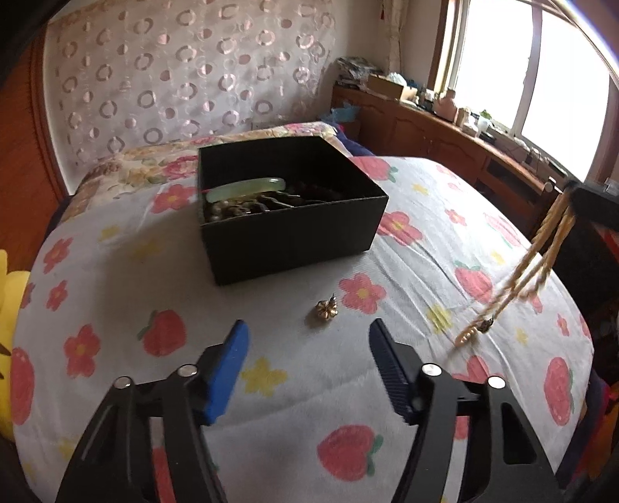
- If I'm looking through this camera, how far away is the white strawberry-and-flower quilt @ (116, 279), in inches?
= 6.0
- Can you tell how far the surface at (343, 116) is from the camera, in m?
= 1.559
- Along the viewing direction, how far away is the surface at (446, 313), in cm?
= 16.3
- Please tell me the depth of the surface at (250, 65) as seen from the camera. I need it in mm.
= 1322
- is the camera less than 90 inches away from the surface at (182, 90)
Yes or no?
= Yes
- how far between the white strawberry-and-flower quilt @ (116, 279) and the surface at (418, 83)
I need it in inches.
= 87.2
